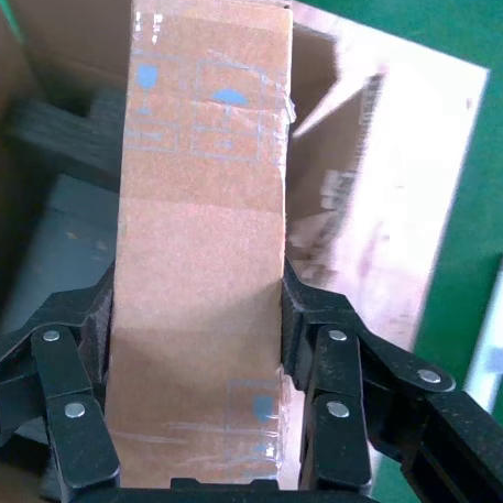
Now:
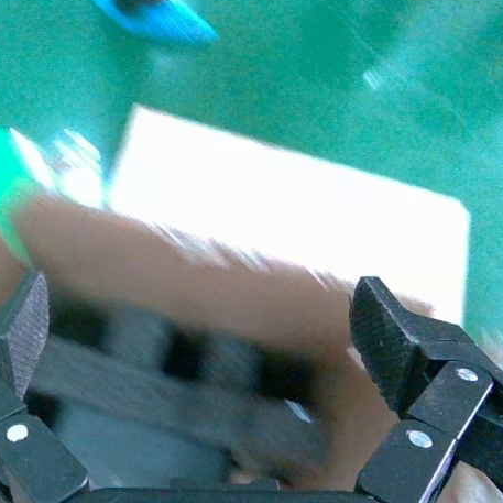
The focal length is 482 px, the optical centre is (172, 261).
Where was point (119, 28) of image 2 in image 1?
out of view
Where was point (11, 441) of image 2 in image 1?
on the gripper
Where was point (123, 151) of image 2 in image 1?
out of view
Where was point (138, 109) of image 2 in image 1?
out of view
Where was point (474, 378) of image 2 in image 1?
on the gripper
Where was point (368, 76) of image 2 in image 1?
out of view
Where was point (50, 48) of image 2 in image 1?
out of view
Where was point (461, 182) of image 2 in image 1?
out of view
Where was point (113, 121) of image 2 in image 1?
out of view
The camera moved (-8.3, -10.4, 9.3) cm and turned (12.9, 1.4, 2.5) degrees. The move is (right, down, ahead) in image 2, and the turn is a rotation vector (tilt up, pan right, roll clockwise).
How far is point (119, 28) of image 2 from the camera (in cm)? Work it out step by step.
Same point in image 1: out of view, so can't triangulate
Estimated depth ≈ 55.4 cm
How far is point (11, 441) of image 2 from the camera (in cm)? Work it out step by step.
Same point in image 1: it moves with the camera, so can't triangulate
Estimated depth ≈ 8.0 cm
